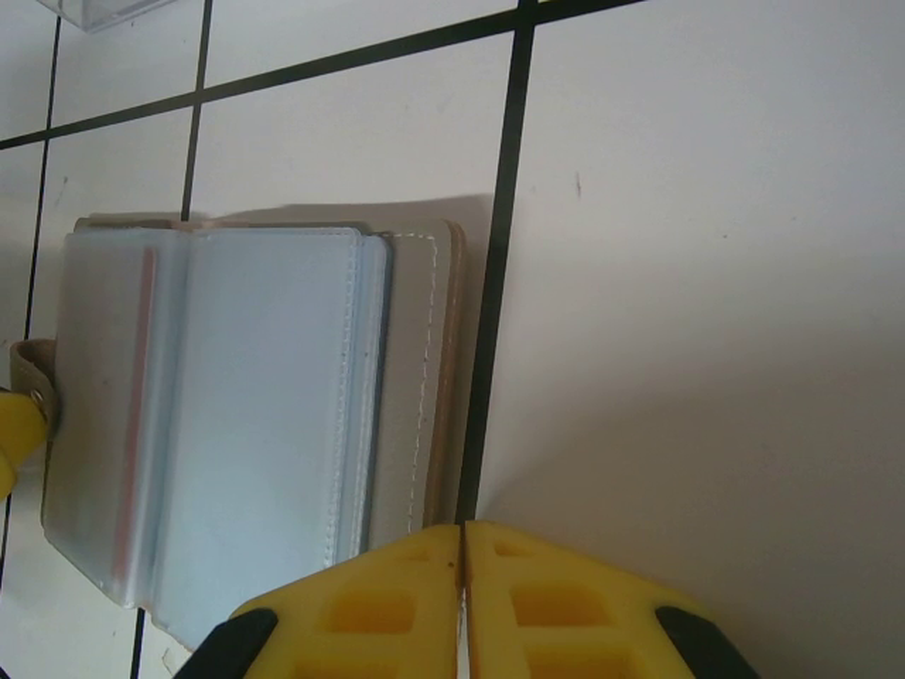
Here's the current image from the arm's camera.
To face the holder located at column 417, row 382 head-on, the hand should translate 0.3 inches left and 1.0 inches up.
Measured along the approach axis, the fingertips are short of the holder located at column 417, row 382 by 0.5 inches.
